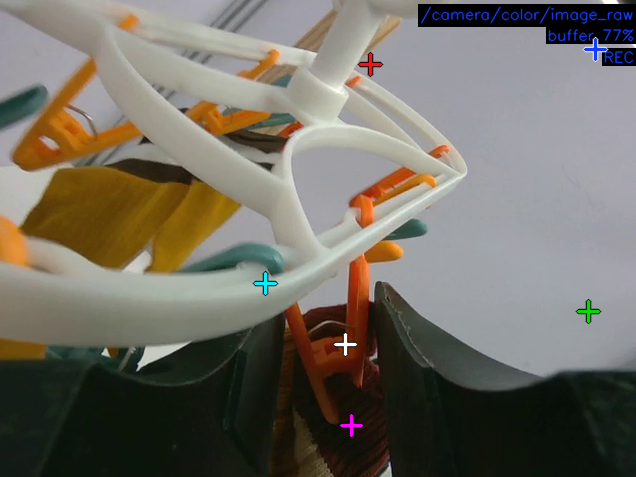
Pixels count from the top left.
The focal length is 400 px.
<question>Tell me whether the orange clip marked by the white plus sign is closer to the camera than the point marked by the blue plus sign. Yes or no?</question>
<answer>Yes</answer>
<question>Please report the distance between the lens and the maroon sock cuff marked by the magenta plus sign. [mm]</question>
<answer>129</answer>
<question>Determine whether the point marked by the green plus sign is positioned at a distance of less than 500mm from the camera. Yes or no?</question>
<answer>No</answer>
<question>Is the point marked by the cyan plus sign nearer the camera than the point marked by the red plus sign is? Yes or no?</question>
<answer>Yes</answer>
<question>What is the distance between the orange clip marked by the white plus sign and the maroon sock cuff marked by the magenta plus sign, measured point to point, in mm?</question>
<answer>26</answer>
